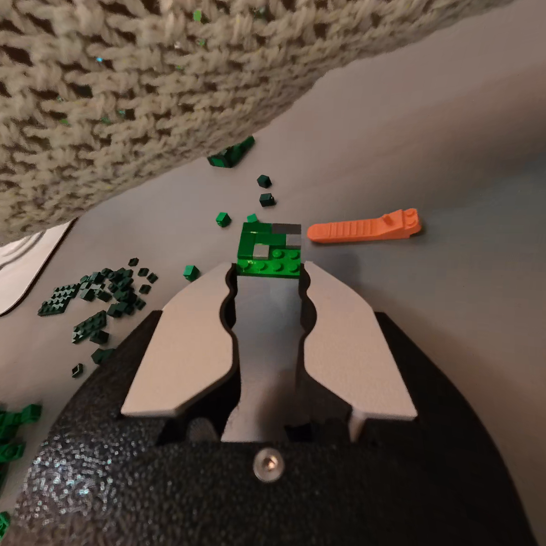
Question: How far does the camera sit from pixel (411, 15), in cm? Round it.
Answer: Approximately 9 centimeters

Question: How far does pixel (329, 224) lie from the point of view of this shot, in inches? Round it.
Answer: Approximately 8 inches

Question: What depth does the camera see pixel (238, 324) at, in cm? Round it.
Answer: Approximately 18 centimeters

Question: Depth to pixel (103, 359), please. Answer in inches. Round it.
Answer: Approximately 7 inches

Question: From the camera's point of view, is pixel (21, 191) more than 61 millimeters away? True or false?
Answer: True

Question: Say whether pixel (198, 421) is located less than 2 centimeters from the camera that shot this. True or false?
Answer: False

